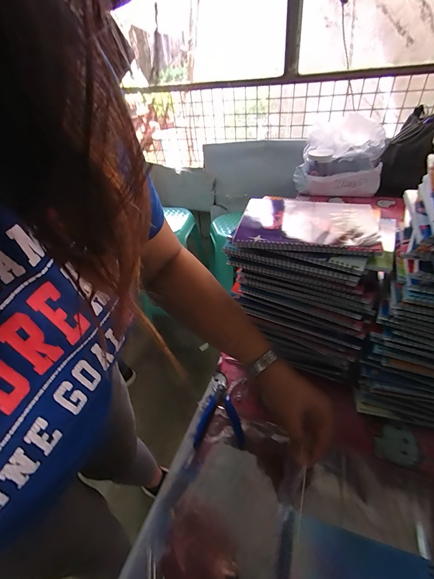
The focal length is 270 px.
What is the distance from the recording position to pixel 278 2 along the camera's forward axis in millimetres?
1004

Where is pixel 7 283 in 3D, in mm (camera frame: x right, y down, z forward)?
(-142, -4, 182)

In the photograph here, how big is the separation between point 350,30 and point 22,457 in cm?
205.8

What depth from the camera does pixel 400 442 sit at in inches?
16.92

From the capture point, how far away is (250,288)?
0.46m

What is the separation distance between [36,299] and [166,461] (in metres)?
1.24

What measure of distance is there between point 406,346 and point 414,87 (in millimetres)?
1204

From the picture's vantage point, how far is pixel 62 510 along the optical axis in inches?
16.87

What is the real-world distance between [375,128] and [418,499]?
1.19 meters

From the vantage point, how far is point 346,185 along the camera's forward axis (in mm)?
1072

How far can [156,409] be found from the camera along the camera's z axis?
1.32 metres

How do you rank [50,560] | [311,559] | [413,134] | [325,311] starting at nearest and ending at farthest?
[311,559]
[325,311]
[50,560]
[413,134]

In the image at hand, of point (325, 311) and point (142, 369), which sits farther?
point (142, 369)

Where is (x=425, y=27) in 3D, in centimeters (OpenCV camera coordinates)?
(110.7, -139.0, 143.0)

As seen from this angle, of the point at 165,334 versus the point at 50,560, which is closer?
the point at 50,560

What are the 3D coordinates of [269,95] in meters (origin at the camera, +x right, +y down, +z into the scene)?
(0.242, -0.892, 1.238)

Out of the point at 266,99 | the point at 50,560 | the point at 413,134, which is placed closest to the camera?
the point at 50,560

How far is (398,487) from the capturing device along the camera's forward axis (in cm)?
39.0

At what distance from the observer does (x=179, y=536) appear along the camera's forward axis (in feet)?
1.25

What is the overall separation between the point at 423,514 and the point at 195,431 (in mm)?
340

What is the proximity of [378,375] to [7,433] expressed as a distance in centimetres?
45.5

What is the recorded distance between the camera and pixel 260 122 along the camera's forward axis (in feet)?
4.26

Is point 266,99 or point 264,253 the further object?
point 266,99
